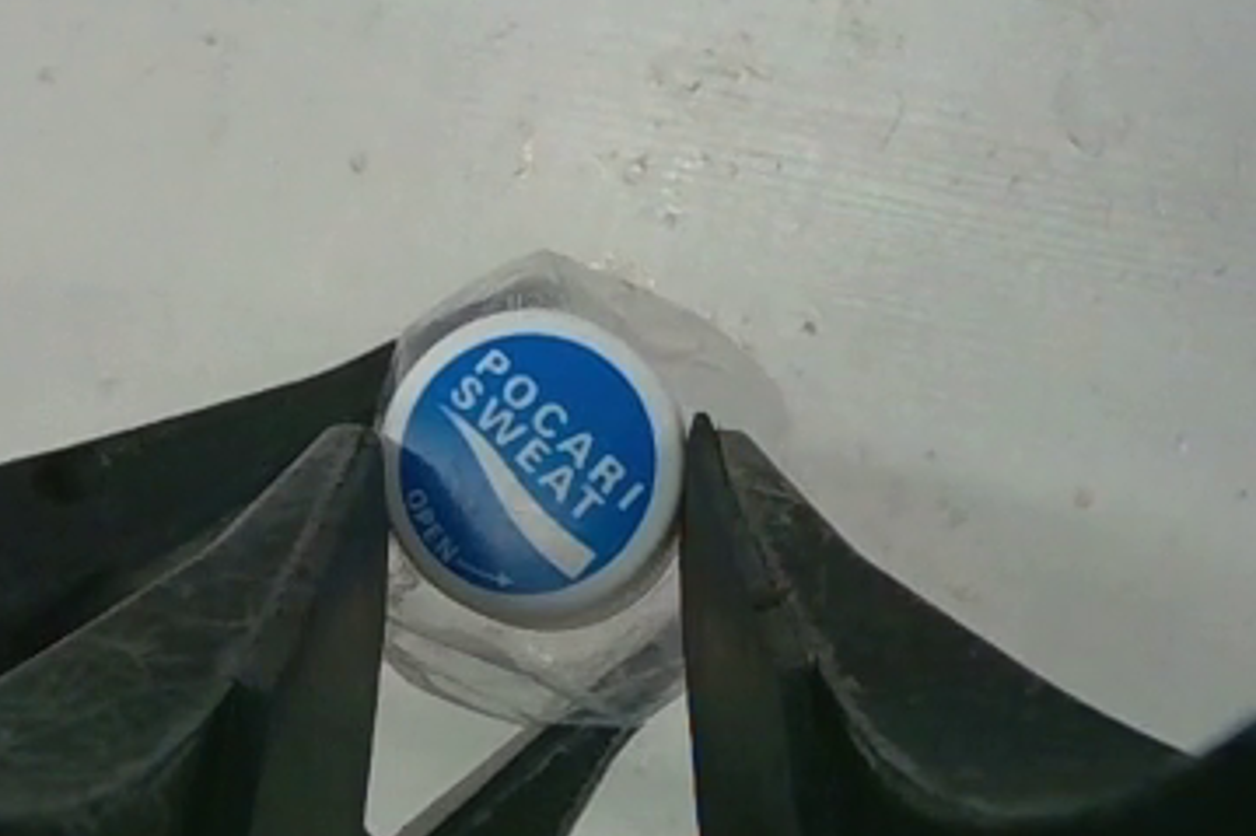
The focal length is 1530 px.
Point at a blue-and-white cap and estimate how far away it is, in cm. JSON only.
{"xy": [533, 424], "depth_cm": 13.8}
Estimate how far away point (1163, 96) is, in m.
0.446
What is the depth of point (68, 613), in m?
0.183
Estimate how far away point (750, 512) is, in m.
0.116
